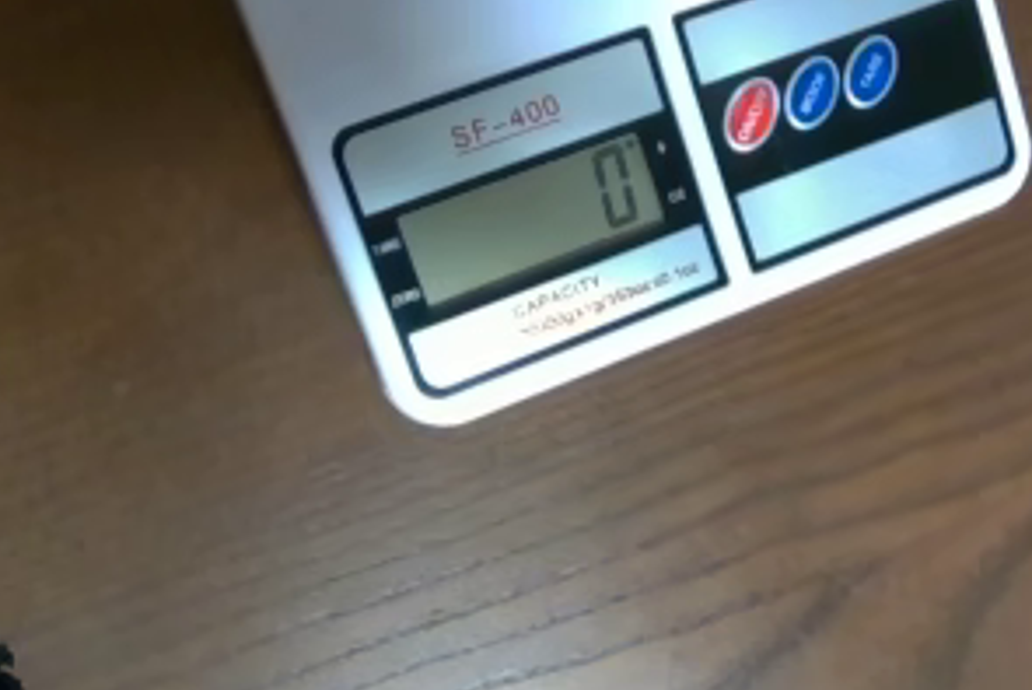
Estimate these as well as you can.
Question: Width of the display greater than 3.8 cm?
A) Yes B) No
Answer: B) No

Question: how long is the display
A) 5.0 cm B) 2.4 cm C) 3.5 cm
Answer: A) 5.0 cm

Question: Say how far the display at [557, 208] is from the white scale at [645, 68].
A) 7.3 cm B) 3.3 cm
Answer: B) 3.3 cm

